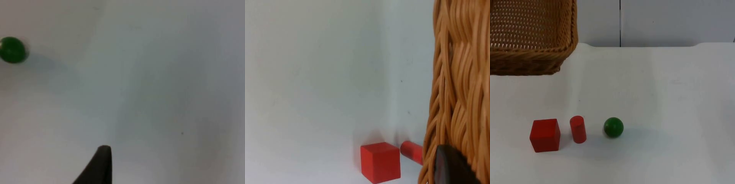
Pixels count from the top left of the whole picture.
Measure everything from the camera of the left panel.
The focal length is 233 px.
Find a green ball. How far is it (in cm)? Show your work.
Pixel: (12, 49)
Edges: (13, 37), (13, 63)
Size in pixels = 63 - 37 = 26 px
True size ~ 4.2 cm
Depth = focal length * true size / size in pixels = 233 * 4.2 / 26 = 37.6 cm
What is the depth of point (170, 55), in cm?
39.3
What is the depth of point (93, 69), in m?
0.397
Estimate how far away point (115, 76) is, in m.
0.391
